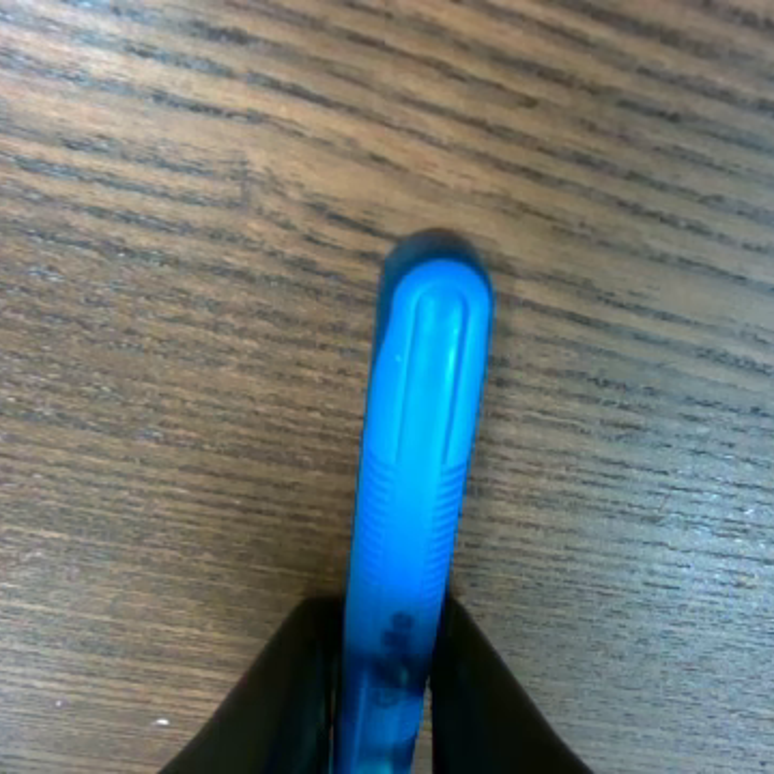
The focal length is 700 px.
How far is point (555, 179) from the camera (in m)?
0.067
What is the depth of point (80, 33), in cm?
6.1
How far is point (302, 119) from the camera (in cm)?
6.5
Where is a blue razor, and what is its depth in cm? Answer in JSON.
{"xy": [435, 308], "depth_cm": 6.6}
